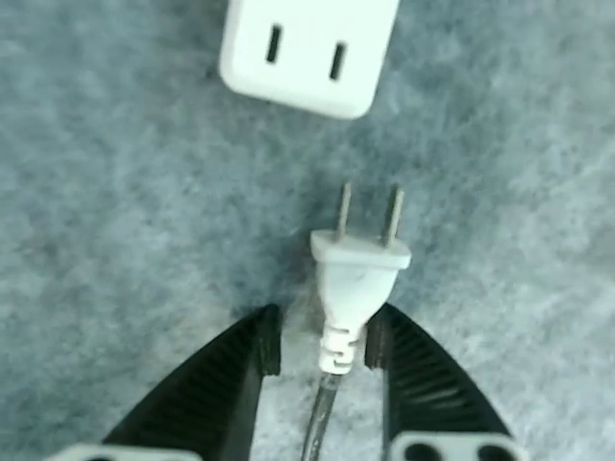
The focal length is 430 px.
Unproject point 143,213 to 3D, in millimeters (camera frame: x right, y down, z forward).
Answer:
(-40, -4, 101)

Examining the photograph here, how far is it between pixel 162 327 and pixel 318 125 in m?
0.064

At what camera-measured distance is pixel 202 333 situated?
4.47 inches

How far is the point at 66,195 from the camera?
0.317ft

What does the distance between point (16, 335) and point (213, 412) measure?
5.8 cm

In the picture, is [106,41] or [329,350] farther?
[329,350]

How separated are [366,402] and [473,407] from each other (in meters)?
0.049

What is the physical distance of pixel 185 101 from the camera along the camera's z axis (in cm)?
9.4

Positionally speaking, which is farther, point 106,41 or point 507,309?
point 507,309

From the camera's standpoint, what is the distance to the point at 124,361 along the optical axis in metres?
0.113

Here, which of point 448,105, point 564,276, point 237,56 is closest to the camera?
point 237,56

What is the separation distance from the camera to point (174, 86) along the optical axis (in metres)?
0.093

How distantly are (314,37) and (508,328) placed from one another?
9.7cm

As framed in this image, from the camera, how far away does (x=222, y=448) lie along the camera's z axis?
0.080m

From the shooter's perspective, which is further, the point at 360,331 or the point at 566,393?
the point at 566,393

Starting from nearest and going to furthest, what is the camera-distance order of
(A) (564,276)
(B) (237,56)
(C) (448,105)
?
(B) (237,56)
(C) (448,105)
(A) (564,276)

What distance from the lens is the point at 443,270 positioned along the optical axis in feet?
0.379

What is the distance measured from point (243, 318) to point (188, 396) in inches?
1.05

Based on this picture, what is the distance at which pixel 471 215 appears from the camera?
111 mm

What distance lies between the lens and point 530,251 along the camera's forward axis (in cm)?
11.7

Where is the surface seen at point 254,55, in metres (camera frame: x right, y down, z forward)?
(-0.011, -0.030, 0.075)

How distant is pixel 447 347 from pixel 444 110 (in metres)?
0.066

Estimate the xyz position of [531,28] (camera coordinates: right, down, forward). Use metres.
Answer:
(0.048, -0.046, 0.098)
